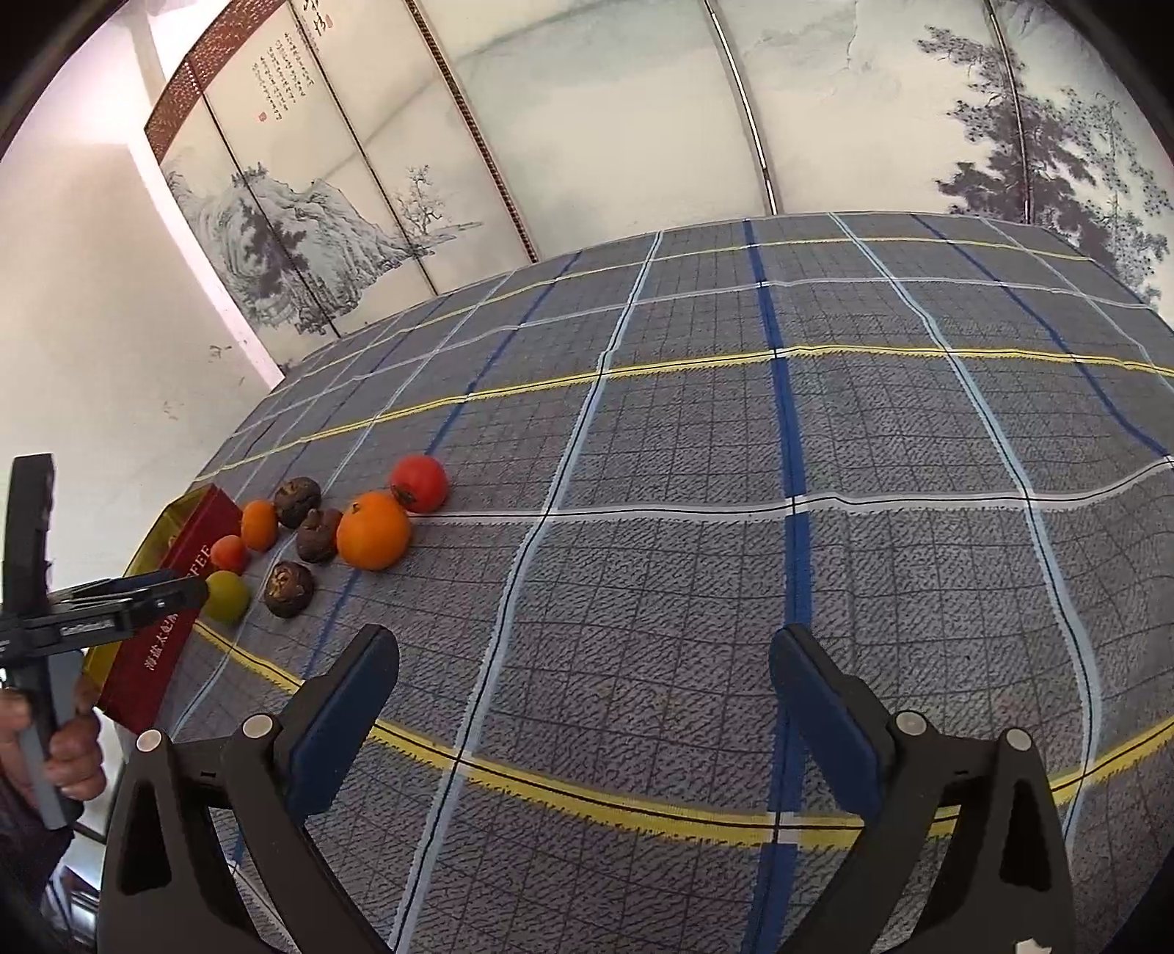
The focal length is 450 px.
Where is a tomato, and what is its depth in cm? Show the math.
Position in the image: (417, 481)
Edge pixels: (395, 496), (445, 471)
Apparent span = sqrt((445 - 395)^2 + (496 - 471)^2) = 56 px
Real span: about 2.9 cm
Depth = focal length * real span / apparent span = 450 * 2.9 / 56 = 23.3 cm
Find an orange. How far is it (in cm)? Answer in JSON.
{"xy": [373, 538], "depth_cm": 19.7}
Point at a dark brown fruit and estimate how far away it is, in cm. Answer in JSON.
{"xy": [299, 494], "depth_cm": 27.4}
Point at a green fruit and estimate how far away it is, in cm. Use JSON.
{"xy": [230, 597], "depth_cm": 22.2}
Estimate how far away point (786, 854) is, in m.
0.080
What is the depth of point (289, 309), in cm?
132.2
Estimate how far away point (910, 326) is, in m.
0.202
